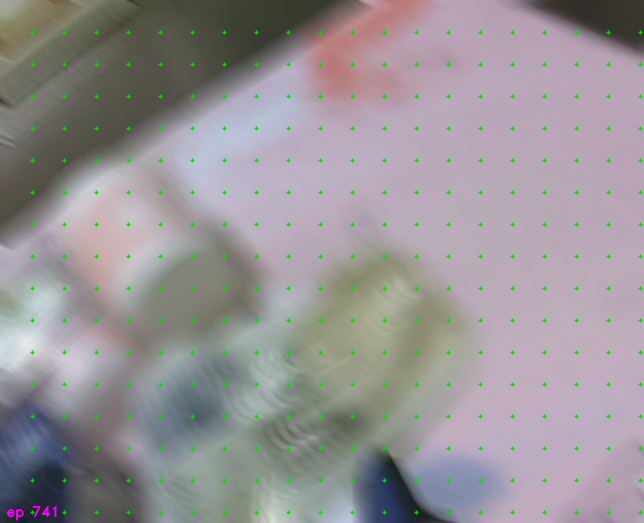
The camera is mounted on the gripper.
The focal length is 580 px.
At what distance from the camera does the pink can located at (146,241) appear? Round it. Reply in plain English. 22cm or so.
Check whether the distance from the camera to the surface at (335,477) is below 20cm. Yes
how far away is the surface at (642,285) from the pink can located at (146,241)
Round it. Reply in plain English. approx 19cm
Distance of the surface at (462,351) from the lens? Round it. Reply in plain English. Estimated at 20cm.
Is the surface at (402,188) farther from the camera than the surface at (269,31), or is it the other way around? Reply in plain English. The surface at (269,31) is further away.
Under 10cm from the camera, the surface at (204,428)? No
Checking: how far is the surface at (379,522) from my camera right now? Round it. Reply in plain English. Depth: 11cm.
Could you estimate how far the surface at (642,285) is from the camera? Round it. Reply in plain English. 18cm, roughly.
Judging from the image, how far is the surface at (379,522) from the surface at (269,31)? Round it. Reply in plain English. Around 77cm, point to point.
